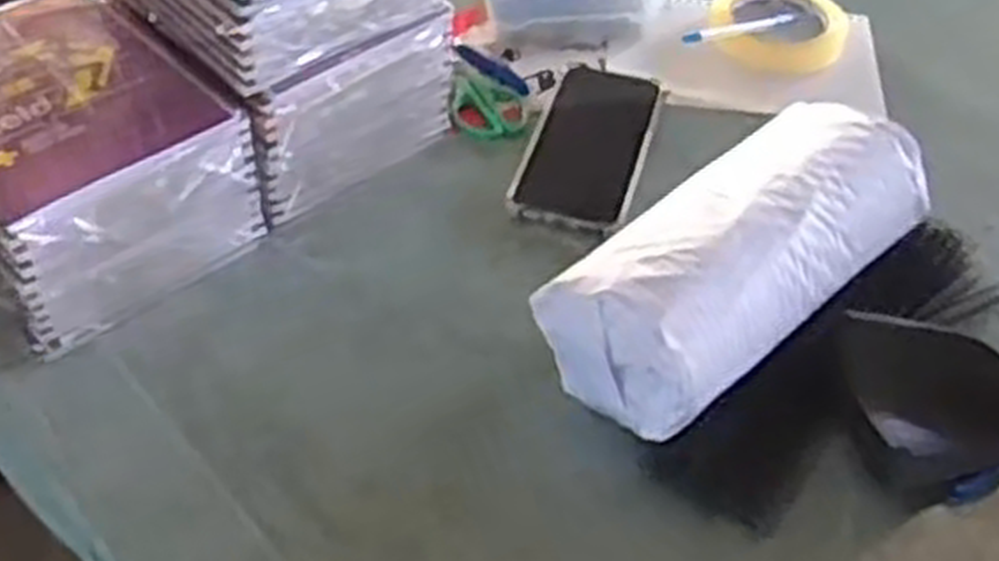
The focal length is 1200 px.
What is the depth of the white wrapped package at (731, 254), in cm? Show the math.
Edge pixels: (565, 393), (913, 137)
Physical span ≈ 25.3 cm
Apparent span = √((913 - 565)² + (393 - 137)²) = 432 px
Depth = focal length · physical span / apparent span = 1200 · 25.3 / 432 = 70.3 cm
